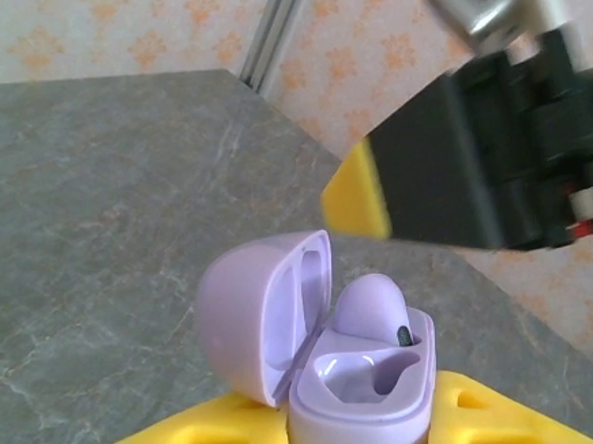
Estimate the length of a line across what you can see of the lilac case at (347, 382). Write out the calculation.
True span: about 2.9 cm
Opposite edges: (228, 382), (434, 382)
Apparent span = 434 - 228 = 206 px
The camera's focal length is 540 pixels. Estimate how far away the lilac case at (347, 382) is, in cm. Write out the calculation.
Distance from the camera = focal length * true span / apparent span = 540 * 2.9 / 206 = 7.6 cm
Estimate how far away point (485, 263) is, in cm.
74.9
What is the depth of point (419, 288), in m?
0.610
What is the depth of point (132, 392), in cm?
36.4
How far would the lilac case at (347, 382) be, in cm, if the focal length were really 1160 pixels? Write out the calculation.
Distance from the camera = focal length * true span / apparent span = 1160 * 2.9 / 206 = 16.3 cm
